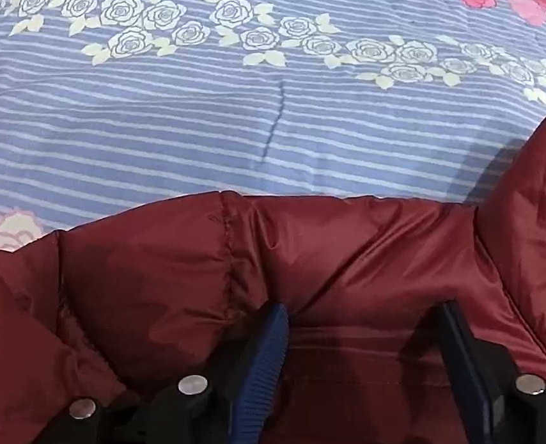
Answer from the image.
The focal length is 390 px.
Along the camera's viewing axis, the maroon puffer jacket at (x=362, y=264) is 0.12 m out.
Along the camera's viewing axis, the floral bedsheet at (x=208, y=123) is 0.16 m out.
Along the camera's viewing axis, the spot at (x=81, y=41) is 0.18 m out.
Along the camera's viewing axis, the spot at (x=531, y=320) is 0.11 m out.
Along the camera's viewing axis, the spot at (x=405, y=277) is 0.11 m out.
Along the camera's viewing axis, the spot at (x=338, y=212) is 0.12 m out.
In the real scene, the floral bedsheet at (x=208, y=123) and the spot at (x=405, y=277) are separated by 0.10 m, point to point.
